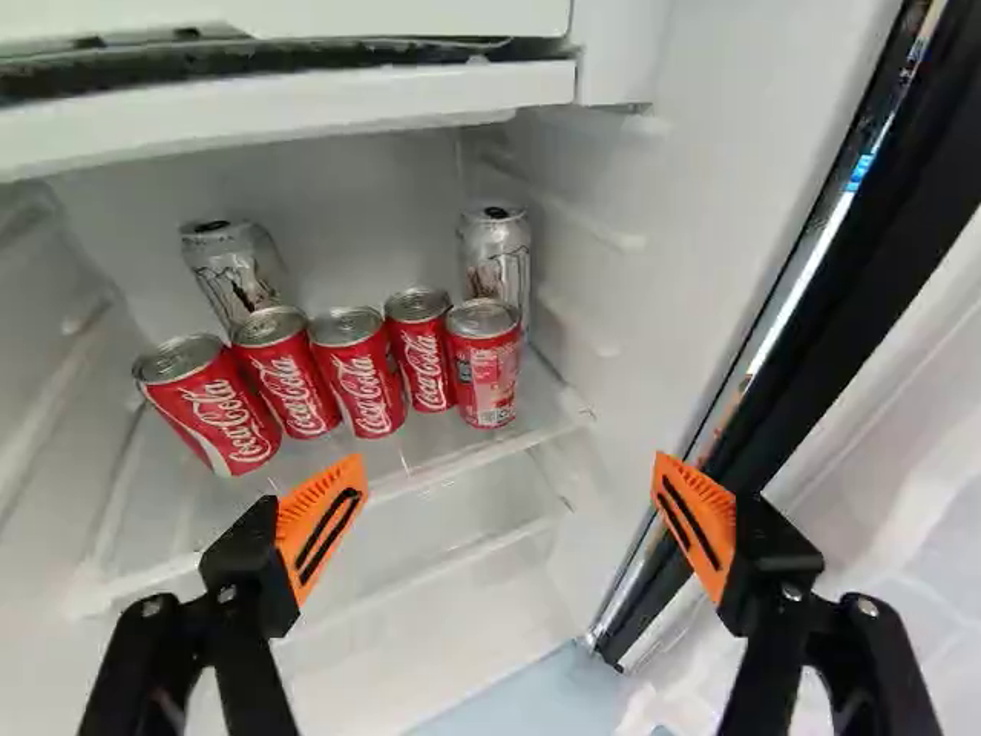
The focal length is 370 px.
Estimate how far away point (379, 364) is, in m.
0.28
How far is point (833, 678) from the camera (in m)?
0.10
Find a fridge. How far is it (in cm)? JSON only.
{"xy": [666, 134], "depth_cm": 18.6}
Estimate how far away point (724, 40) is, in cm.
14.7
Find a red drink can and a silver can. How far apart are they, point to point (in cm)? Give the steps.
Red drink can: pixel (270, 345), depth ≈ 25.8 cm
Silver can: pixel (495, 230), depth ≈ 28.8 cm
Gap across the image ≈ 18.4 cm
Depth gap = 28.8 - 25.8 = 3.0 cm
Straight-line distance = √(gap across the image² + depth gap²) = √(18.4² + 3.0²) = 18.6 cm
